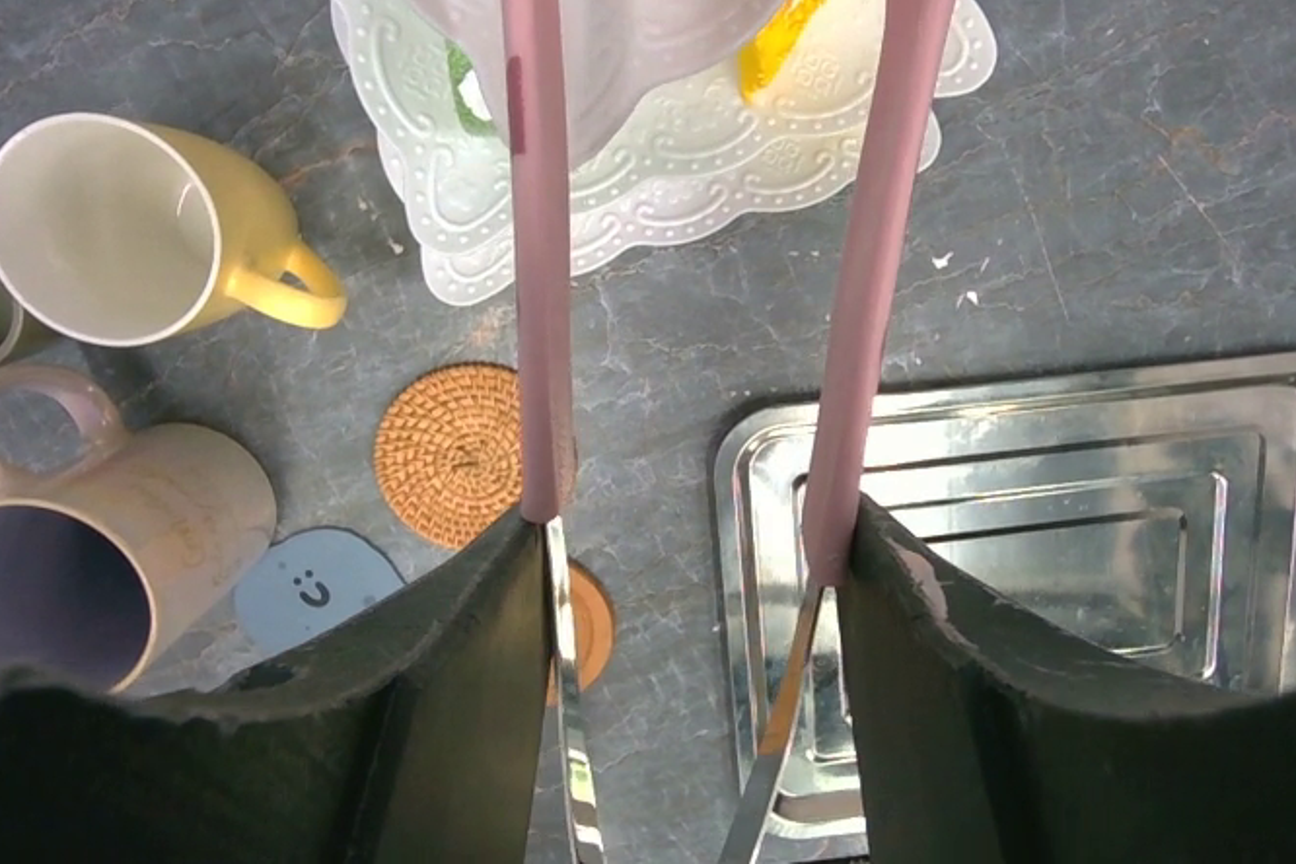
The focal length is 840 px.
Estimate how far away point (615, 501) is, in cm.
44.0
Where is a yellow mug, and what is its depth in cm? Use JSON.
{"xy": [135, 220], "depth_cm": 34.8}
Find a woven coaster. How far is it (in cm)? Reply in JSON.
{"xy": [444, 440], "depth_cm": 42.0}
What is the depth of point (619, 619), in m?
0.455
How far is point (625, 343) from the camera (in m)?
0.421
